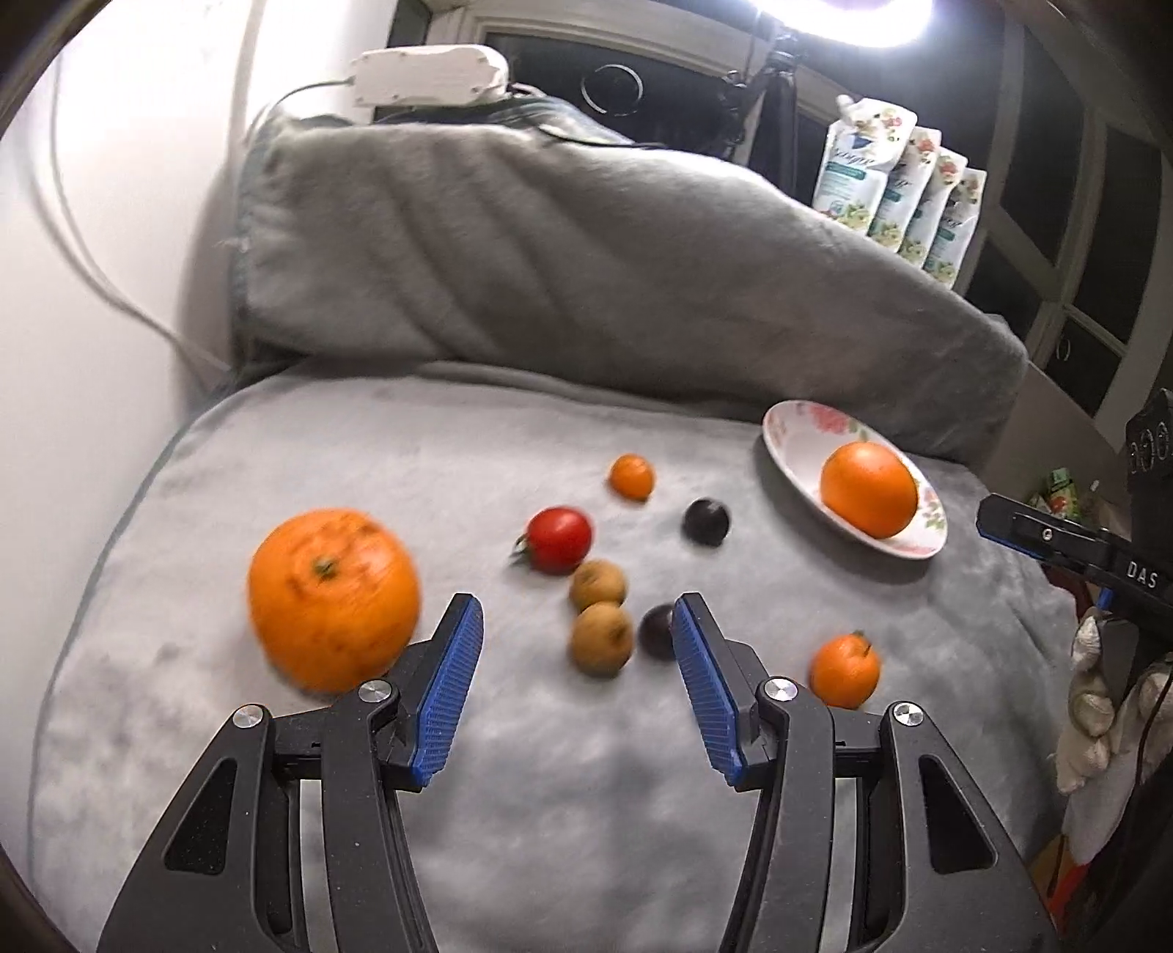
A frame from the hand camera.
<question>Would a depth camera at this viewpoint give the large rough orange at (x=331, y=580) a lesser depth reading than the dark fruit at (x=706, y=520)? Answer in JSON.</question>
<answer>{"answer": "yes"}</answer>
<question>If the image were rotated by 180 degrees, would the dark fruit at (x=706, y=520) lie to the left or right of the large rough orange at (x=331, y=580)? Answer in JSON.</question>
<answer>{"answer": "left"}</answer>
<question>If the large rough orange at (x=331, y=580) were pushed sideways toward the image's nearest edge, would it go right or left? Answer in JSON.</question>
<answer>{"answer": "left"}</answer>
<question>If the true camera distance of the large rough orange at (x=331, y=580) were mistakenly recorded as the distance of the dark fruit at (x=706, y=520), would the recorded value for the dark fruit at (x=706, y=520) be too high or too low? Answer in JSON.</question>
<answer>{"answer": "too low"}</answer>
